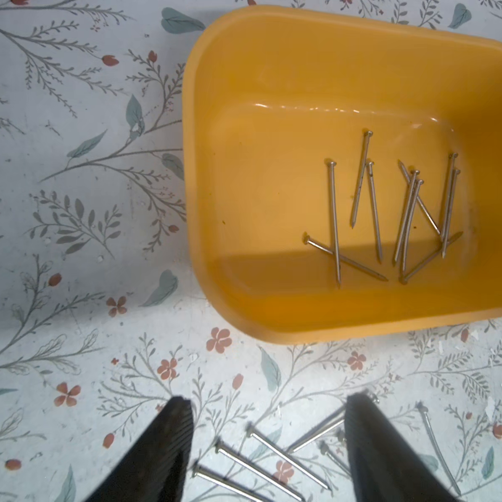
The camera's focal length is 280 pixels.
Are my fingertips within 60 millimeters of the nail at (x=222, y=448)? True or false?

False.

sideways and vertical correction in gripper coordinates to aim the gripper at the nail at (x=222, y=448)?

28 millimeters left / 104 millimeters down.

